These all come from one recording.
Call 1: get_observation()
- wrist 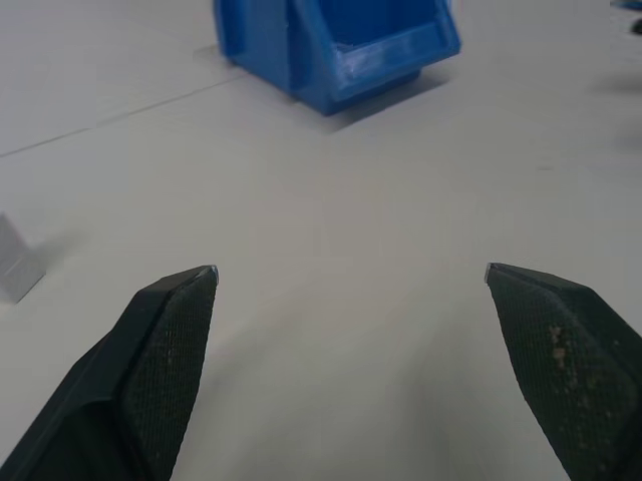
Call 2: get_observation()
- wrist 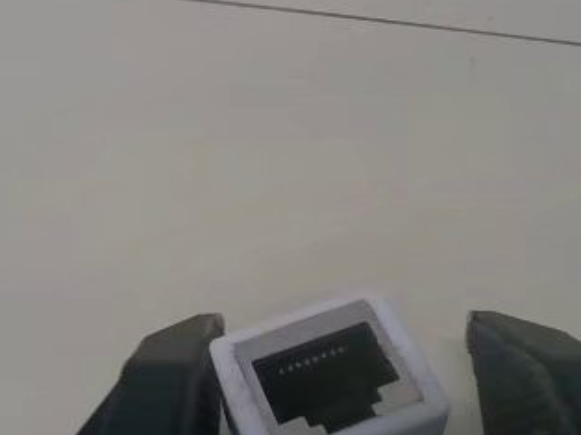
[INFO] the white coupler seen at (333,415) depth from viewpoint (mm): 78
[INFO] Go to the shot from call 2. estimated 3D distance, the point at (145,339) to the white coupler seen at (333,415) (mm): 31
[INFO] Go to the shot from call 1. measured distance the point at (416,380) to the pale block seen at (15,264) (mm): 158
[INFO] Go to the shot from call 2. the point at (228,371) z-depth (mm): 82
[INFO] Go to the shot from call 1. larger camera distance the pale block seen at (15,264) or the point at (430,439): pale block seen at (15,264)
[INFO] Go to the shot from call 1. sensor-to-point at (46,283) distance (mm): 162
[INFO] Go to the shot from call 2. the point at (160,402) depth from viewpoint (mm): 77
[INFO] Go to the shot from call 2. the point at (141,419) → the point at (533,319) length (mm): 59
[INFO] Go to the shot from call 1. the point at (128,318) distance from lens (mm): 70
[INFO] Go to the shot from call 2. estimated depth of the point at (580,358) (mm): 79
